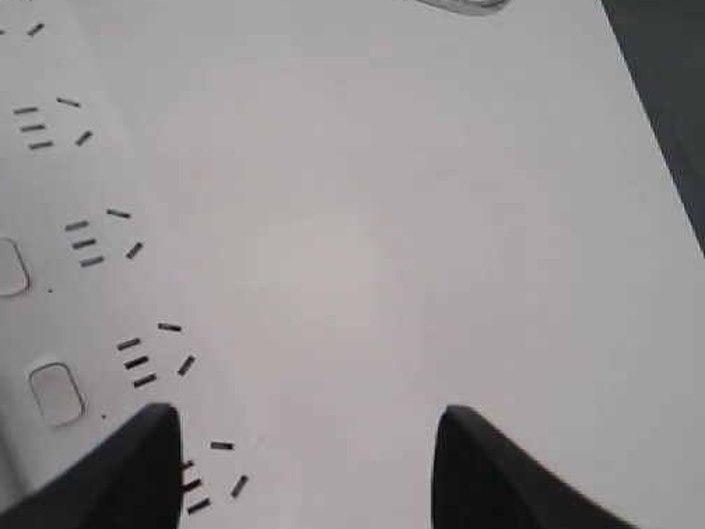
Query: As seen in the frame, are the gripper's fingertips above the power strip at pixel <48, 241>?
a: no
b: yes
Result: a
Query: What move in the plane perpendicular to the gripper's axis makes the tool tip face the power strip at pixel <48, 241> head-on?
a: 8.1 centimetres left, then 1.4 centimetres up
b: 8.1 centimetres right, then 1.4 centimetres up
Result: a
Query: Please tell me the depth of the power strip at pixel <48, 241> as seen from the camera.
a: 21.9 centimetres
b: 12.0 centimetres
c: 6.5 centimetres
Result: a
